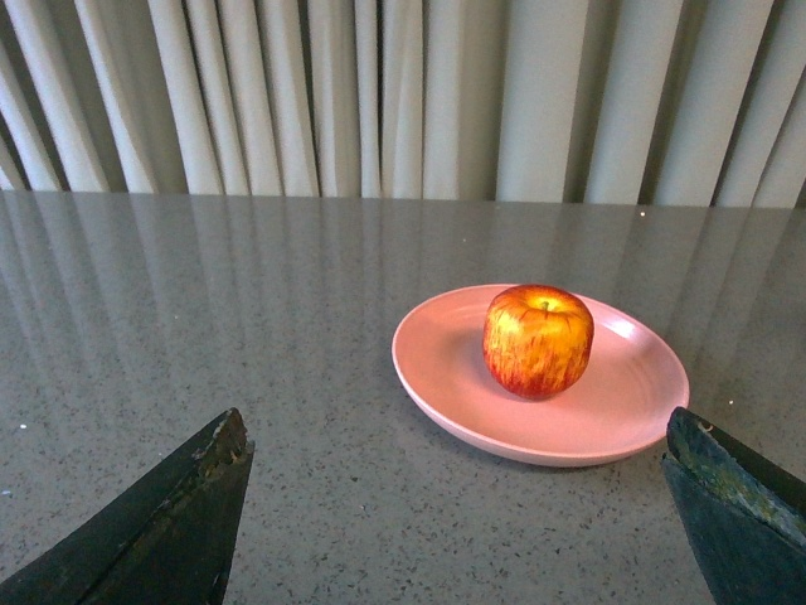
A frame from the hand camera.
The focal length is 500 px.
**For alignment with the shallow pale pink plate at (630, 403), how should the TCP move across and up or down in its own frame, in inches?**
5.5 inches to the right; 5.8 inches down

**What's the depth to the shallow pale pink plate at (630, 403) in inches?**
12.9 inches

